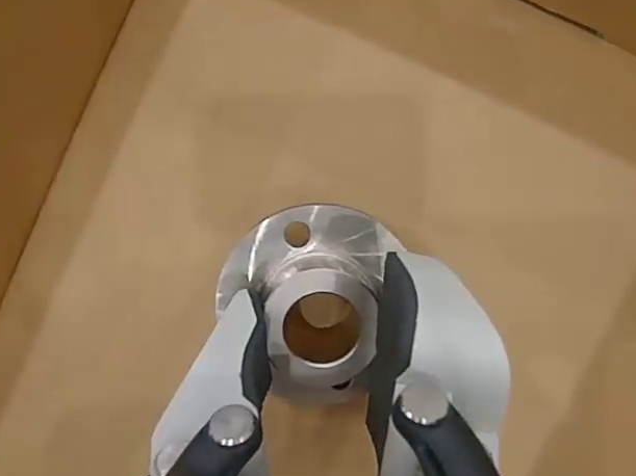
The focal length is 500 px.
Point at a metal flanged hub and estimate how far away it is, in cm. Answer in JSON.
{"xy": [312, 262], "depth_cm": 12.4}
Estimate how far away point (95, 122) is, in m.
0.148
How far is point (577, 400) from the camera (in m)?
0.145
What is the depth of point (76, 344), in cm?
14.9
